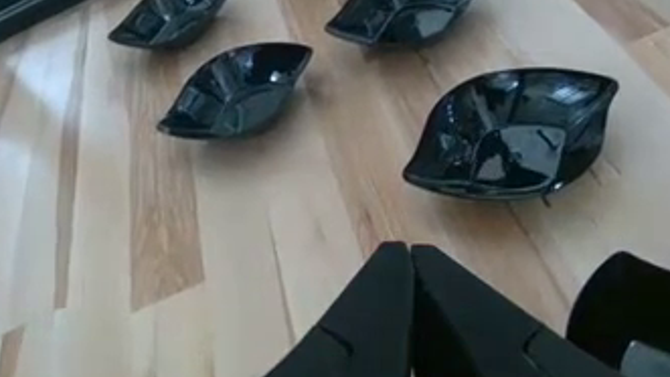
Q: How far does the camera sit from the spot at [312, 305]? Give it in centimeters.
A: 32.5 centimeters
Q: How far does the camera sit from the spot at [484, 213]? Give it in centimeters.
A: 32.1 centimeters
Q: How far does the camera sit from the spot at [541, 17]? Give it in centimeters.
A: 39.1 centimeters
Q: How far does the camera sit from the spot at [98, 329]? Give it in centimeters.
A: 36.8 centimeters
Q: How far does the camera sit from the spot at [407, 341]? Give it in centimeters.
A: 7.4 centimeters
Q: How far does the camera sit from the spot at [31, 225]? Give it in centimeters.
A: 44.8 centimeters
